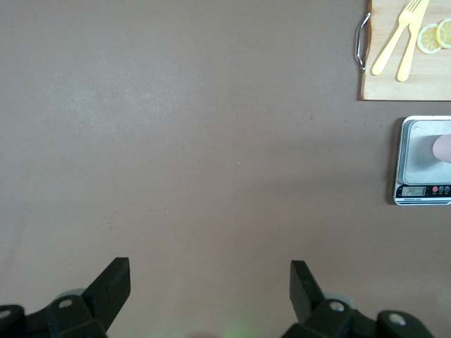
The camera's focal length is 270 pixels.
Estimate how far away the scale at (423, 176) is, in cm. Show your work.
True size ≈ 20.4 cm
Edges: (422, 116), (422, 204)
Size in the image = 204 − 116 = 88 px
Depth = focal length × true size / size in the image = 270 × 20.4 / 88 = 62.6 cm
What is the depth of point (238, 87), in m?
0.586
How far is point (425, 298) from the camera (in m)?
0.704
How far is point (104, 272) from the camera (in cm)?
13.3
